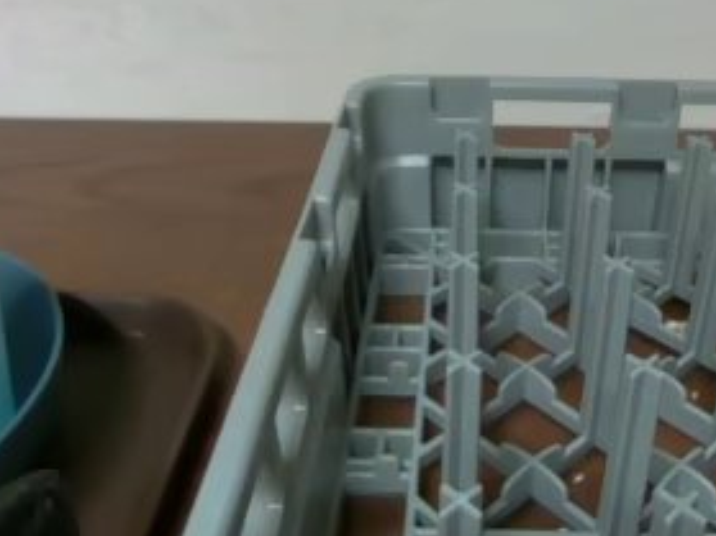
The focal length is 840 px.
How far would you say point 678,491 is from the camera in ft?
0.93

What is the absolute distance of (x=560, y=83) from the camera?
0.41 meters

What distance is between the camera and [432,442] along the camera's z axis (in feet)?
1.06

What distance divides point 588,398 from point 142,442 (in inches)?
7.03

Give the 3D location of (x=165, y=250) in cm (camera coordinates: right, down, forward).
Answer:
(-10.5, -1.1, 48.0)

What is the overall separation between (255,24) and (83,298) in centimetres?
25.4

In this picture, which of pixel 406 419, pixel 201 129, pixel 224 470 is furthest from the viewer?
pixel 201 129

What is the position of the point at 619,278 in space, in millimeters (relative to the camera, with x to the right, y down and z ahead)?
(96, 4, 295)

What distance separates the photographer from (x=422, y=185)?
17.25 inches

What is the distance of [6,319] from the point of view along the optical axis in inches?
14.19

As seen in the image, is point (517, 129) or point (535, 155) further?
point (517, 129)

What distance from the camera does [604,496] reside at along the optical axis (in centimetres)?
27.0

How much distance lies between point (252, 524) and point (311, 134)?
42.0 centimetres

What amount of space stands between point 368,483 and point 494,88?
206mm

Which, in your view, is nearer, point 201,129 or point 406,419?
point 406,419

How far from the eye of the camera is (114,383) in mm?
381

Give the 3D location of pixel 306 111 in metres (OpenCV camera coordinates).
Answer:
(-0.035, -0.115, 0.618)

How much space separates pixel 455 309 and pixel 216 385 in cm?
11.0

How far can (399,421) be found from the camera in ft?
1.12

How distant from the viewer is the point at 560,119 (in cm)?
46.1

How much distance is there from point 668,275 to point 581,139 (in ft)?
0.28

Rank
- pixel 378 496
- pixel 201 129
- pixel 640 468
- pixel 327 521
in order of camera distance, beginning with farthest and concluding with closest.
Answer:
pixel 201 129 → pixel 378 496 → pixel 327 521 → pixel 640 468

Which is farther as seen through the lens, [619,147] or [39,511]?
[619,147]
